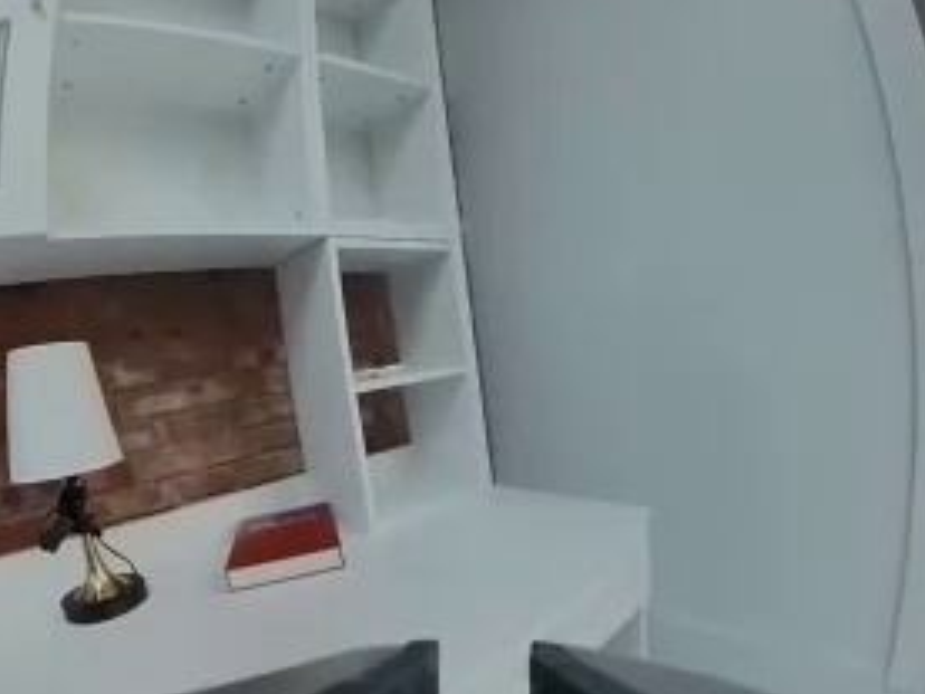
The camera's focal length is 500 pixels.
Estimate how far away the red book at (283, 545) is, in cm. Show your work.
True span ~ 17.1 cm
Edge pixels: (227, 557), (336, 534)
Span in pixels = sqrt((336 - 227)**2 + (557 - 534)**2) = 111 px
Depth = focal length * true span / span in pixels = 500 * 17.1 / 111 = 77.0 cm
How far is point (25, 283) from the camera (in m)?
0.685
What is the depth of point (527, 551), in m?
0.732
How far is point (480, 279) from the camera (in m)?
1.348
